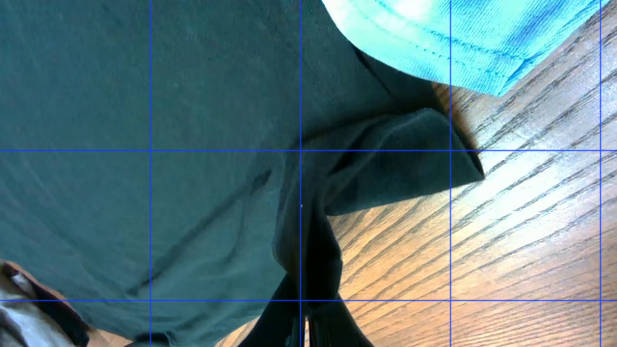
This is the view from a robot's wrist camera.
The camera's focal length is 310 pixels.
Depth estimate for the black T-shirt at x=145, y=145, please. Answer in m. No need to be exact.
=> ~0.19 m
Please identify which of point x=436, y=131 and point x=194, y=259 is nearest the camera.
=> point x=436, y=131
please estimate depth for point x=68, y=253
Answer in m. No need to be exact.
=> ~0.33 m
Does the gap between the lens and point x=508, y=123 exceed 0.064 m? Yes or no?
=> yes
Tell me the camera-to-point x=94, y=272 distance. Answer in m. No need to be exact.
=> ~0.34 m
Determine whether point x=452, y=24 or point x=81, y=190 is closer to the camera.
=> point x=452, y=24
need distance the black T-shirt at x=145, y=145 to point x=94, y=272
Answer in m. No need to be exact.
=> ~0.24 m
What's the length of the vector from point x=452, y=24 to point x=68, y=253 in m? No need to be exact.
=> ~0.41 m
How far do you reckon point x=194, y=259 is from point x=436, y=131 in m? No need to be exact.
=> ~0.21 m
